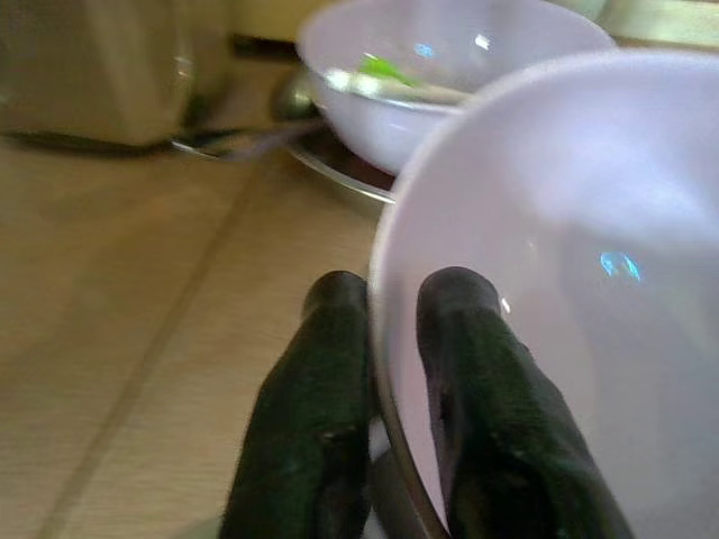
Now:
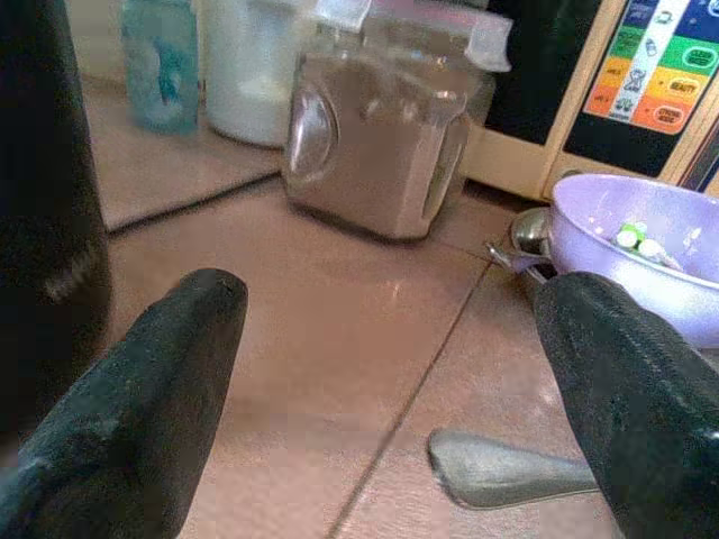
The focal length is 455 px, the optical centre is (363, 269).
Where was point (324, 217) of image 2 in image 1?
[53, 141]
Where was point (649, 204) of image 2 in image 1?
[435, 18]
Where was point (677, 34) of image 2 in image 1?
out of view
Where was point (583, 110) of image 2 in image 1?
out of view
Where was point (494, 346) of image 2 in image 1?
[270, 248]
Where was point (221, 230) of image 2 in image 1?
out of view
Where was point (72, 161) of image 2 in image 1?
out of view
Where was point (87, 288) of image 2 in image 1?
out of view
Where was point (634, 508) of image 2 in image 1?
on the gripper
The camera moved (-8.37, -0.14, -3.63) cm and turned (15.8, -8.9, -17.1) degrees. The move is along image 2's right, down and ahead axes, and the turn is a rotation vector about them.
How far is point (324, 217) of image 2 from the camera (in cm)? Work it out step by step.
In image 1: (53, 141)
Lens distortion: small
Without the rotation = (53, 141) rotated by (-15.8, 8.9, 17.1) degrees = (186, 209)
Disparity in x = 186 - 324 = -138 px
Pixels from centre = 186 - 363 = -177 px
Depth = (focal length × move right - pixels from centre × move ahead) / disparity = (455 × (-8.37) - (-177) × (-3.63)) / (-138) = (-3808.35 - 642.51) / (-138) = -4450.86 / (-138) = 32.3 cm
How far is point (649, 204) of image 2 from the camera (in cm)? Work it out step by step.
In image 1: (435, 18)
Lens distortion: small
Without the rotation = (435, 18) rotated by (-15.8, 8.9, 17.1) degrees = (549, 194)
Disparity in x = 549 - 649 = -100 px
Pixels from centre = 549 - 363 = 186 px
Depth = (focal length × move right - pixels from centre × move ahead) / disparity = (455 × (-8.37) - 186 × (-3.63)) / (-100) = (-3808.35 - (-675.18)) / (-100) = -3133.17 / (-100) = 31.3 cm
